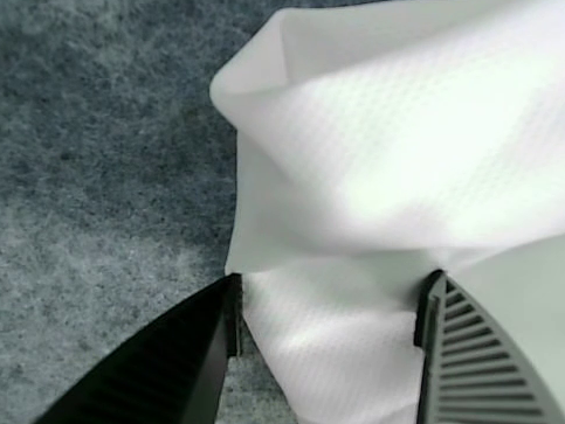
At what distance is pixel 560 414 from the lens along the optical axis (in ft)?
0.266

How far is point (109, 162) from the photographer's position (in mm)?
140

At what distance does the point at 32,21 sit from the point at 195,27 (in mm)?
38

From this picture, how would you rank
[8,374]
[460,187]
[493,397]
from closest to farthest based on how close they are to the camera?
[493,397] → [460,187] → [8,374]

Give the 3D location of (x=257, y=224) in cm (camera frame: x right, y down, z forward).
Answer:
(-0.6, 0.3, 13.7)

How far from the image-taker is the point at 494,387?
3.45 inches

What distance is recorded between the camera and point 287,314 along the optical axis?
0.479 ft

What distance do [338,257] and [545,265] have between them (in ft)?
0.174

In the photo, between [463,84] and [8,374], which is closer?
[463,84]

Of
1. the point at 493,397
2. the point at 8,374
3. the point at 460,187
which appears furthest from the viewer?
the point at 8,374

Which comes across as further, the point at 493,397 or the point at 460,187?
the point at 460,187

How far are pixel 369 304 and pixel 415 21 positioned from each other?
0.234ft

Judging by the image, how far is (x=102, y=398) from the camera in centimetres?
8.5

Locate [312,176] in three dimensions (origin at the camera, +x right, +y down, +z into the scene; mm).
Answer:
(7, -8, 118)

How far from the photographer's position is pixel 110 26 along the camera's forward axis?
12.2cm

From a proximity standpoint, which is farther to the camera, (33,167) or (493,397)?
(33,167)

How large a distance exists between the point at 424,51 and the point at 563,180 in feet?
0.151

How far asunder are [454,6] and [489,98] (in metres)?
0.022

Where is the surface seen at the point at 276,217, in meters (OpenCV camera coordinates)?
(-0.001, 0.001, 0.131)

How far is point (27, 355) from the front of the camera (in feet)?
0.562

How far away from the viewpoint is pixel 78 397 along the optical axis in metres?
0.084

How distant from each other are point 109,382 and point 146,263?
0.228 ft

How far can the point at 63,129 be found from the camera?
134 mm
